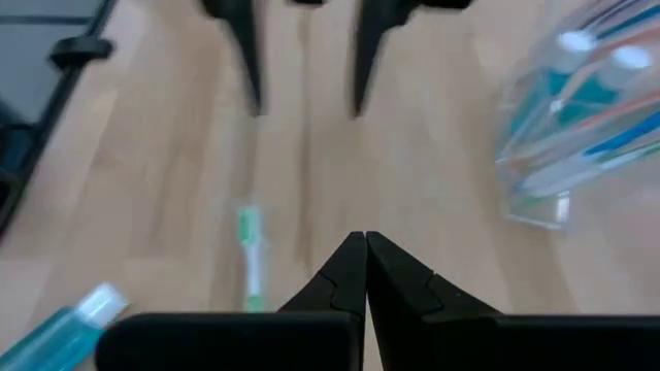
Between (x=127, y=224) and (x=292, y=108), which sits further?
(x=292, y=108)

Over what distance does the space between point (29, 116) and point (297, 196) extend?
0.261m

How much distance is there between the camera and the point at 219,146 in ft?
0.965

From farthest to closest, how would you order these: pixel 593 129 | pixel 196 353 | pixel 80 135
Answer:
pixel 80 135, pixel 593 129, pixel 196 353

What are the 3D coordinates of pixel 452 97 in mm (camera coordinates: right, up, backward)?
(121, 91, -335)

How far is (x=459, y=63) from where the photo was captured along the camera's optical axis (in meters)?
0.362

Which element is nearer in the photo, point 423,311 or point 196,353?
point 196,353

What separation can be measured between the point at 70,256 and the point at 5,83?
0.213 meters

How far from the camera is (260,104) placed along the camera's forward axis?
134 millimetres

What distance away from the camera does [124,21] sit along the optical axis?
377mm

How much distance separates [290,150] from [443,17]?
269 millimetres

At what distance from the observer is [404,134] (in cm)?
30.9

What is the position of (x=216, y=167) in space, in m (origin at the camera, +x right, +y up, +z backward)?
(-0.098, 0.017, -0.283)

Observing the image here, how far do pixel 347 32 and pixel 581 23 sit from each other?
0.221 meters

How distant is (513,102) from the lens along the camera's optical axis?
31.4 centimetres

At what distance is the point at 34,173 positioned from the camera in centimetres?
27.4

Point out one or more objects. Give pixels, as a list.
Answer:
- holder [583,117]

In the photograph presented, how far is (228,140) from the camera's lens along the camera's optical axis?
0.298m
